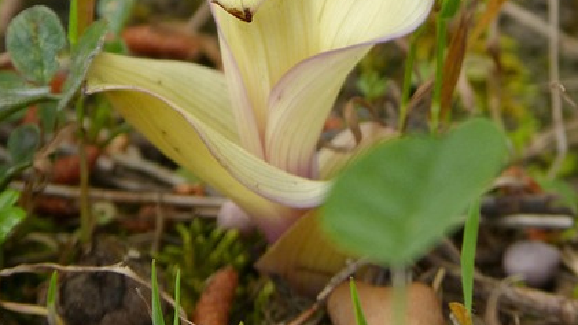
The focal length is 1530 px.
Query: Depth reading at the small round green leaf at x=412, y=192? (in inches)
Result: 6.0 in
Query: the spot at pixel x=2, y=198 or the spot at pixel x=545, y=155 nearer to camera
Result: the spot at pixel x=2, y=198
Query: Tell me the distance between the camera and the small pebble at x=532, y=262. (in inches)
Result: 9.1 in
Query: please estimate depth for the spot at pixel x=56, y=225
(in inches)
Result: 9.4 in
Query: Compute the depth of the spot at pixel x=313, y=257 in camera coordinates. (in inches)
Result: 8.6 in
Query: How far is it from the small pebble at x=532, y=262 over to the small round green leaf at x=412, y=192? (in inches)
Result: 3.3 in
Query: what is distance between the spot at pixel x=313, y=257 and the spot at pixel x=2, y=198
(in inches)
Result: 1.8 in
